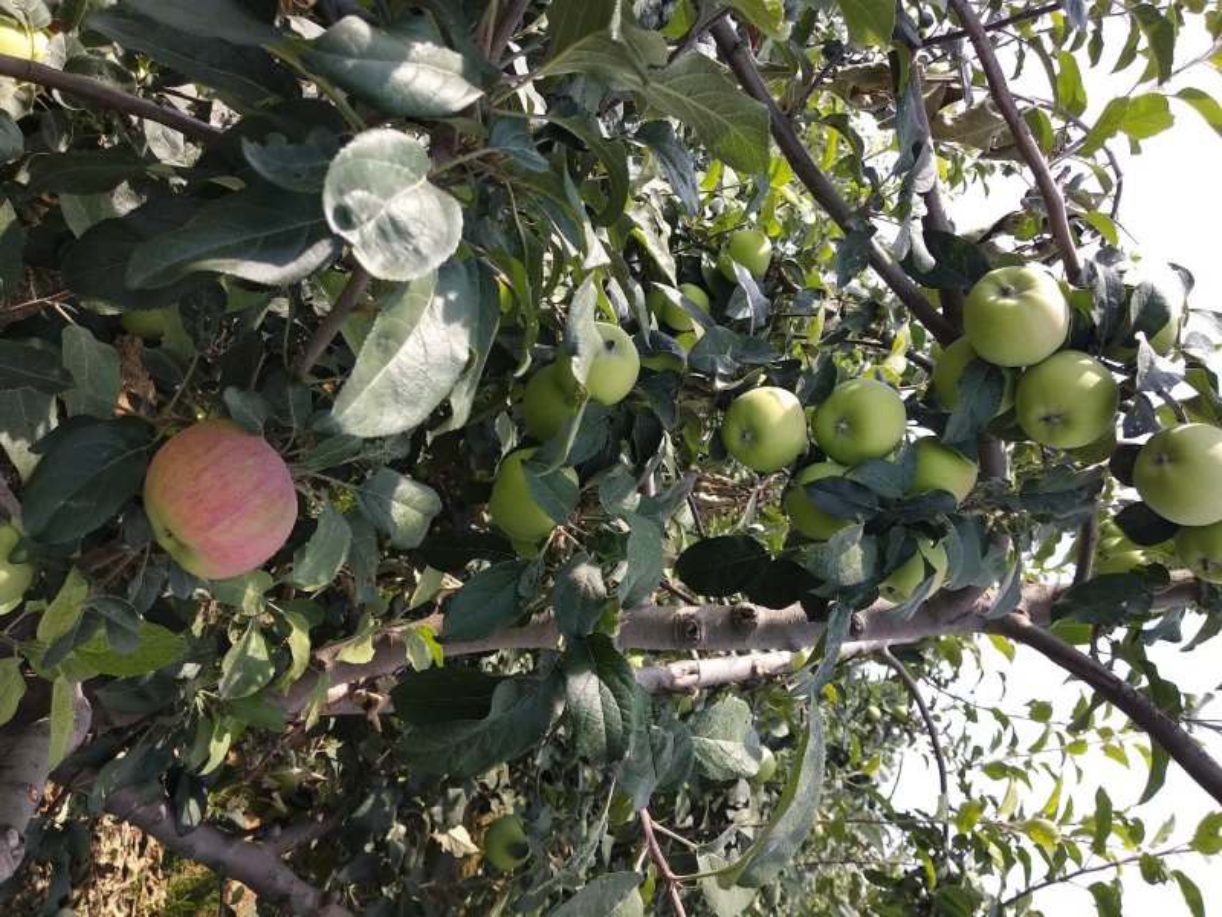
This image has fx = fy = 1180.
(1) The tree branch at 822,182 is how far from the green apple at 1016,315?
Solution: It comes to 197 mm.
(2) Give your best guess for how wide the tree branch at 822,182 is.
Solution: Around 16 mm, I'd say.
(3) 30 mm wide hole, the green apple at 1016,315 pass or not
Return a boolean.
Solution: false
